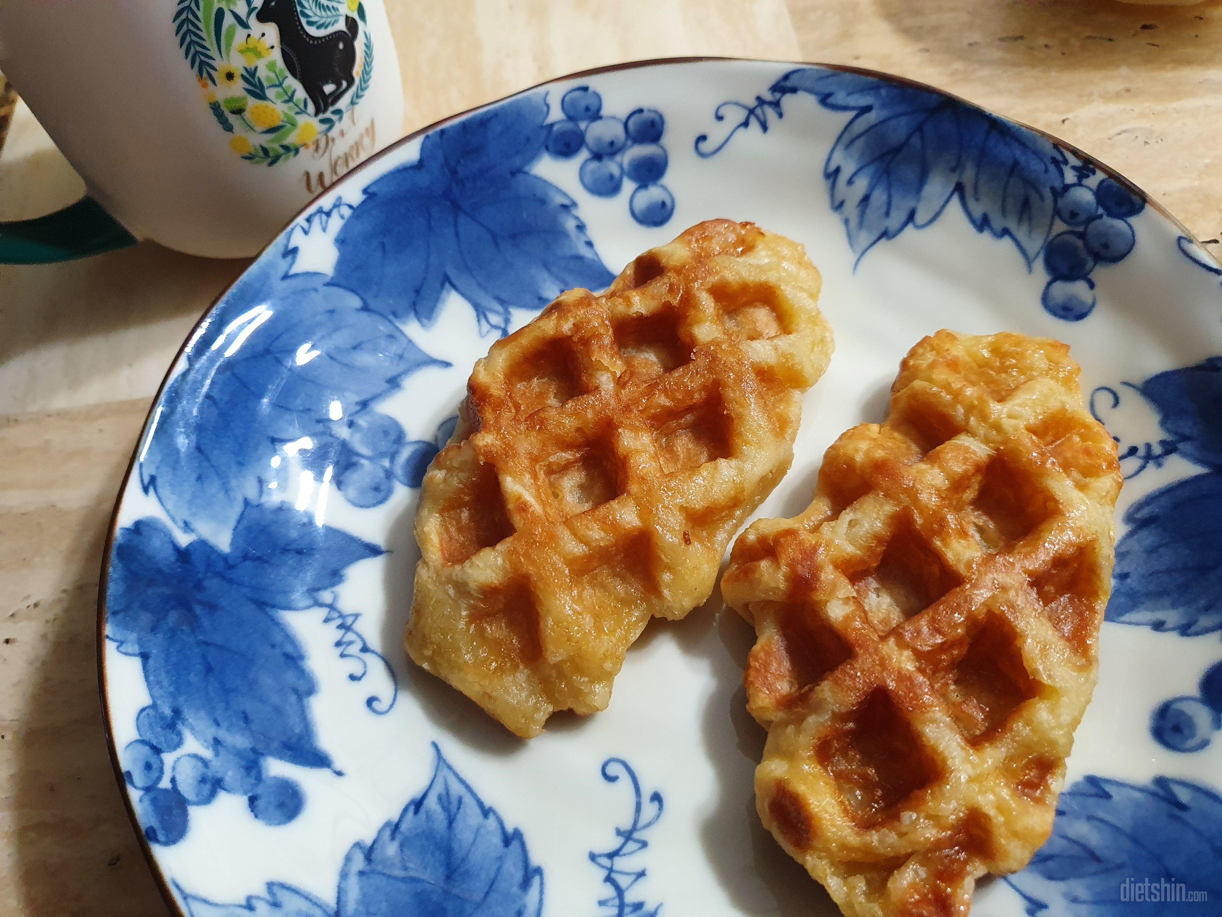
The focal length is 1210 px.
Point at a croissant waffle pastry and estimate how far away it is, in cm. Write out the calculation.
Position in the image: (611, 466)
Opposite edges: (453, 682), (780, 239)
Size in the image = sqrt((780 - 453)^2 + (682 - 239)^2) = 551 px
Real size: about 11.0 cm
Depth = focal length * real size / size in the image = 1210 * 11.0 / 551 = 24.2 cm
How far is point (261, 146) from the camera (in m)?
0.26
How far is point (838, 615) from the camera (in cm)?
21.9
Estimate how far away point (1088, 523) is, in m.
0.22
